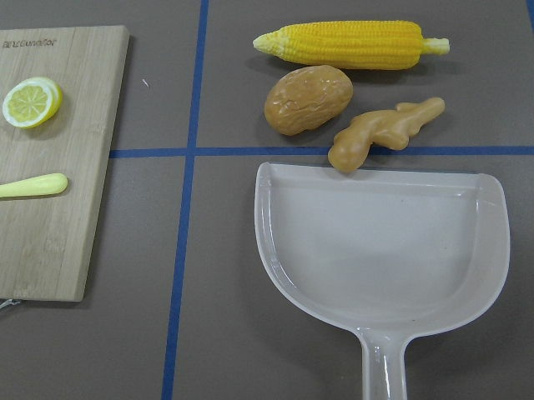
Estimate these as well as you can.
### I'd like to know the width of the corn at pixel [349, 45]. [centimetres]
5 centimetres

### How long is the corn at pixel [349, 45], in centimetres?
21 centimetres

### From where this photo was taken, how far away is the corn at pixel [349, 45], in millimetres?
409 millimetres

